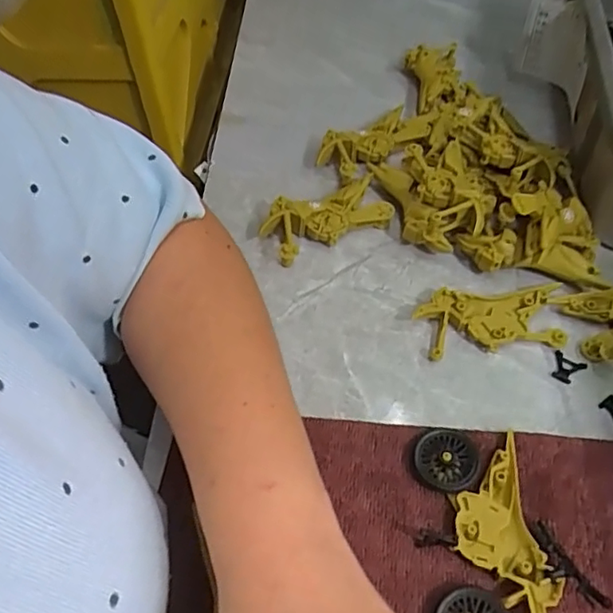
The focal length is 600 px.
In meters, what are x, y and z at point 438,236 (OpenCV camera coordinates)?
(0.096, -0.051, 0.433)

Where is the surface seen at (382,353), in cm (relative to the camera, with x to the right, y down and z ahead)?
(5.1, 3.2, 40.5)

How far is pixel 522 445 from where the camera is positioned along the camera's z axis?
1.156ft

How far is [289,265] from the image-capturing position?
1.476ft

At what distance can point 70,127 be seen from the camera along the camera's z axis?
279 mm

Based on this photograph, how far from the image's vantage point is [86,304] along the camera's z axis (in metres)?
0.303

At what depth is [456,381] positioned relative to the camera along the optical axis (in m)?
0.389

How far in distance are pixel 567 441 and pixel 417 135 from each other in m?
0.287

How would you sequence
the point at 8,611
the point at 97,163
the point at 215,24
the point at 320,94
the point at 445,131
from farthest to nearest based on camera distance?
1. the point at 215,24
2. the point at 320,94
3. the point at 445,131
4. the point at 97,163
5. the point at 8,611

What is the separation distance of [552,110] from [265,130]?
28.1 cm

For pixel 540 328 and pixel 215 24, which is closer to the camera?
pixel 540 328

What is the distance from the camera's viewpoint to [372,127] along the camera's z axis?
540mm

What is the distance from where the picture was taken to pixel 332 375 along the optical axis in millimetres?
394

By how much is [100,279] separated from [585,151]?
37.2 centimetres

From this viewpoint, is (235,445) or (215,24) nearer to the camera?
(235,445)

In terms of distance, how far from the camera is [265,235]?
1.550 feet

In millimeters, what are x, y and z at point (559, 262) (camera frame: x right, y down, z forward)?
(178, -31, 419)

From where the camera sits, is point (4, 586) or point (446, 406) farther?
point (446, 406)

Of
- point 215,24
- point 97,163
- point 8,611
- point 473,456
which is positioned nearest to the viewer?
point 8,611

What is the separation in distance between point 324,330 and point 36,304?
21.2 cm

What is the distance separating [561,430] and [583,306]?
9.5cm

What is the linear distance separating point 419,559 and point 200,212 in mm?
223

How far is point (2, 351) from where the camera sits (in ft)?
0.725
